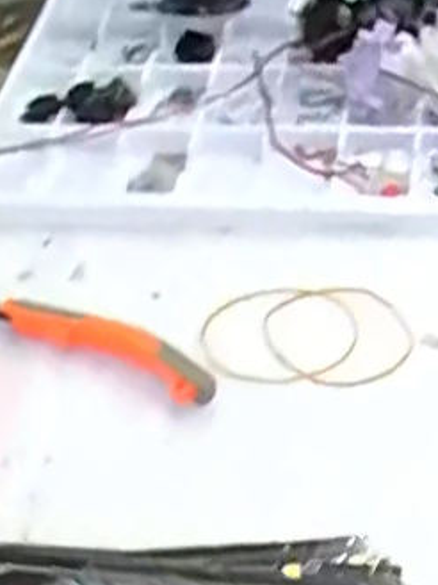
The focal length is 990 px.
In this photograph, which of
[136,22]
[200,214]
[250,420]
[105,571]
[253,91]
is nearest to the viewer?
[105,571]

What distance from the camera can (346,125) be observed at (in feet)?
1.775

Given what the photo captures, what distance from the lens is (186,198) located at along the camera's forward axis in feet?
1.694

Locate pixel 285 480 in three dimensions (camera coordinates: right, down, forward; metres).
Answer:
(0.027, 0.077, 0.400)

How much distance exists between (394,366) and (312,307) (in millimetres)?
49

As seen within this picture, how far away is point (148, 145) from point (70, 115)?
0.052m

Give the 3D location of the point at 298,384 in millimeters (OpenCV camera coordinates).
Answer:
(34, 39, 424)

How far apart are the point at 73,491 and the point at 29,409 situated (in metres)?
0.045

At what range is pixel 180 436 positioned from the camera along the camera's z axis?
1.354ft

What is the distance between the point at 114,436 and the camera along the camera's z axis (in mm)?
414

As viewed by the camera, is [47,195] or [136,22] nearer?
[47,195]

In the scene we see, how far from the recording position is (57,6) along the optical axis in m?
0.668

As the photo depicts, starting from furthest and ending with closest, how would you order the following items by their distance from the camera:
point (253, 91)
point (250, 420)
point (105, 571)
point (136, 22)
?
point (136, 22) > point (253, 91) > point (250, 420) > point (105, 571)

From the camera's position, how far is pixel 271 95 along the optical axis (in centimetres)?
56.9

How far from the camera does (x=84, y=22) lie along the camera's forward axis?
662 millimetres

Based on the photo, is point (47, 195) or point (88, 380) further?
point (47, 195)

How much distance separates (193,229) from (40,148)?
108mm

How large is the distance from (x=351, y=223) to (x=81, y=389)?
0.531 feet

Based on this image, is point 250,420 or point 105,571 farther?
point 250,420

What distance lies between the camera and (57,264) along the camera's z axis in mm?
498

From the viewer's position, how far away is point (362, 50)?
54.5 cm

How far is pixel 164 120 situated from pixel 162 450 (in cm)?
22.0

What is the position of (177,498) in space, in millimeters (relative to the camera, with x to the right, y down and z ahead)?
(-17, 83, 398)
